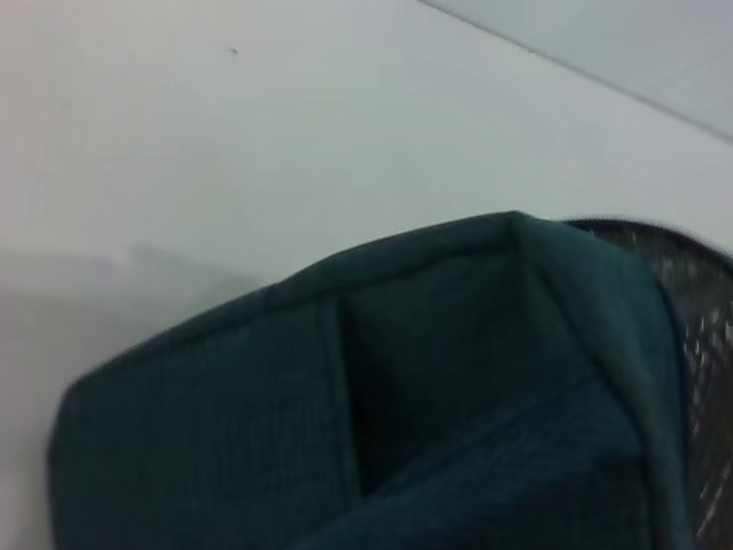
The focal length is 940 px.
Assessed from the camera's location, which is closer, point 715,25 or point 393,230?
point 393,230

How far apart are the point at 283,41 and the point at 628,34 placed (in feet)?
0.906

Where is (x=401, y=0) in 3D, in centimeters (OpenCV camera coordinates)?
(1.9, -15.4, 53.4)

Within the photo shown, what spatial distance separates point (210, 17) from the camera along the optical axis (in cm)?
41.6

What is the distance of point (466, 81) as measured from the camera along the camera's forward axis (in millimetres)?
556

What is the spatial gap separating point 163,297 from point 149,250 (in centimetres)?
1.8

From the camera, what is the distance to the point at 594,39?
620 millimetres

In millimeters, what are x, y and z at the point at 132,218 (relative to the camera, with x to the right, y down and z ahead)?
(-85, -21, 342)

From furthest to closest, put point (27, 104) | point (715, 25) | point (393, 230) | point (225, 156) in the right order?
point (715, 25) → point (393, 230) → point (225, 156) → point (27, 104)

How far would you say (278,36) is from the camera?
446 mm

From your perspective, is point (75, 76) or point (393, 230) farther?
point (393, 230)

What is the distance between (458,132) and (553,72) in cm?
14.2

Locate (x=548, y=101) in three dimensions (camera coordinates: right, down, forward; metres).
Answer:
(0.119, -0.113, 0.621)

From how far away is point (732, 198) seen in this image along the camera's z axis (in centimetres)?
78.7

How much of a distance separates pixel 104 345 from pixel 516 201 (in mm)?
299

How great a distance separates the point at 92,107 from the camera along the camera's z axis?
349 millimetres

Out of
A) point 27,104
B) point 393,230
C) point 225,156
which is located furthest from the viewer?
point 393,230

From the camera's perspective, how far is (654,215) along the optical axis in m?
0.673

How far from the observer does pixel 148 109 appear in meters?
0.368

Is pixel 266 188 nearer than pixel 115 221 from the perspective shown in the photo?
No

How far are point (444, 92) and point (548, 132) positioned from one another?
10.2 centimetres

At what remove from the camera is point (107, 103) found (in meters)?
0.355
